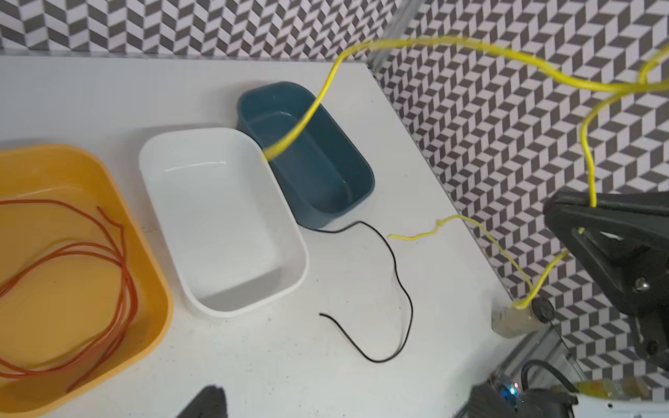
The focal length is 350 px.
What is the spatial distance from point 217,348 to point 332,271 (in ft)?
0.702

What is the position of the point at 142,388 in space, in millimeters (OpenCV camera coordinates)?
(-211, 185, 392)

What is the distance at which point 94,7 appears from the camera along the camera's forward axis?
1.734ft

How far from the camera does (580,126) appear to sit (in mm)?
648

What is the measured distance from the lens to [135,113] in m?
0.550

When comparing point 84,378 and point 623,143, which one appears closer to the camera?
point 84,378

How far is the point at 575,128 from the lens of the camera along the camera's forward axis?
656 mm

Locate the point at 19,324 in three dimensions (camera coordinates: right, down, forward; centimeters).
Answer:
(-32.4, 11.1, 36.9)

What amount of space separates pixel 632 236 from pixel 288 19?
0.703m

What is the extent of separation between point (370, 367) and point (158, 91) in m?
0.539

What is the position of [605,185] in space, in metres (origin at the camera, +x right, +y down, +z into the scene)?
(0.494, -0.043, 0.636)

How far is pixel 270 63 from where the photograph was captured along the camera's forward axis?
0.781m

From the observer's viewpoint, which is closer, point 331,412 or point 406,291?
point 331,412

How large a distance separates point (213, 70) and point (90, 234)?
0.377 meters

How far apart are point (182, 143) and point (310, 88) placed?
373 mm

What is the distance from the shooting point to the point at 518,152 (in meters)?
0.736

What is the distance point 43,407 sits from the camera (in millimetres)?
307

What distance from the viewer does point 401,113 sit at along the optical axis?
36.76 inches

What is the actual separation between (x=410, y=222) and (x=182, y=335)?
485mm

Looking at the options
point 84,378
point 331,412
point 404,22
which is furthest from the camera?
point 404,22

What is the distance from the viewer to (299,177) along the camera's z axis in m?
0.653

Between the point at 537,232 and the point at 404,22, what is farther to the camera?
the point at 404,22

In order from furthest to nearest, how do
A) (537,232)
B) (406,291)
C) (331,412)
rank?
(537,232)
(406,291)
(331,412)
